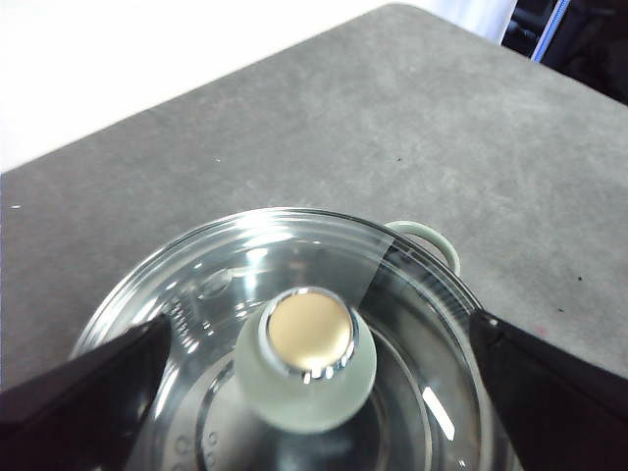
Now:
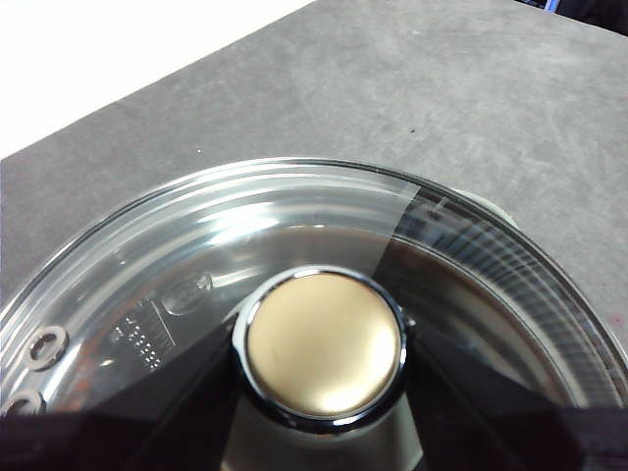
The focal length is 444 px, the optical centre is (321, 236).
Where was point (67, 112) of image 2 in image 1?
[107, 115]
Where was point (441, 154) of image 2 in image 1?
[420, 182]
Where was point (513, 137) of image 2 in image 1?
[482, 173]
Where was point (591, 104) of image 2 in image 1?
[552, 150]
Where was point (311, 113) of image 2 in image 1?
[315, 135]
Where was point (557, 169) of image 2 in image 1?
[514, 204]
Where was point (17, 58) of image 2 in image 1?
[72, 69]
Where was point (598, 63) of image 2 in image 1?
[565, 112]
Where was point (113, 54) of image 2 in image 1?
[150, 69]
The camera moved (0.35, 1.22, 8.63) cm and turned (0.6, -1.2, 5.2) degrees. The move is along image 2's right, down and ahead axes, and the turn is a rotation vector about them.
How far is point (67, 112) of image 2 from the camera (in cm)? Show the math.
Match in image 1: (107, 115)
Lens distortion: small
Corrected for the turn = (107, 115) rotated by (-0.6, 1.2, -5.2) degrees = (109, 140)
Disparity in x = 109 - 67 = 42 px
Pixels from centre = 109 - 321 = -212 px
Depth = (focal length * move right - pixels from centre * move ahead) / disparity = (444 * 0.35 - (-212) * 8.63) / 42 = (155.4 - (-1829.56)) / 42 = 1984.96 / 42 = 47.3 cm
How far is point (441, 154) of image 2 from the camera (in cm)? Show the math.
Match in image 1: (420, 182)
Lens distortion: small
Corrected for the turn = (420, 182) rotated by (-0.6, 1.2, -5.2) degrees = (425, 177)
Disparity in y = 177 - 154 = 23 px
Pixels from centre = 177 - 236 = -59 px
Depth = (focal length * move down - pixels from centre * move ahead) / disparity = (444 * 1.22 - (-59) * 8.63) / 23 = (541.68 - (-509.17)) / 23 = 1050.85 / 23 = 45.7 cm
